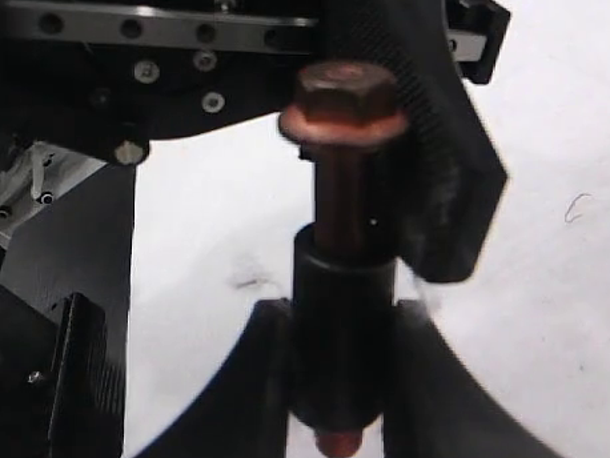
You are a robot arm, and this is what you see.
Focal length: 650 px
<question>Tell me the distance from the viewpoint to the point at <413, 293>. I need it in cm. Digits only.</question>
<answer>31.3</answer>
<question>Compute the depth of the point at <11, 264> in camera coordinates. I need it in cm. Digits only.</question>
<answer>62.8</answer>
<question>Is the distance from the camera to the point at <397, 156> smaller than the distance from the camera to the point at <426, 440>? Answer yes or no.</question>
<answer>no</answer>
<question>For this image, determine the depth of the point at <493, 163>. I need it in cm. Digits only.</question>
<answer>9.3</answer>
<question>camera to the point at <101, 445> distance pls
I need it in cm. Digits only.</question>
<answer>36.6</answer>
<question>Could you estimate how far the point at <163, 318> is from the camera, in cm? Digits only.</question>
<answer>41.9</answer>
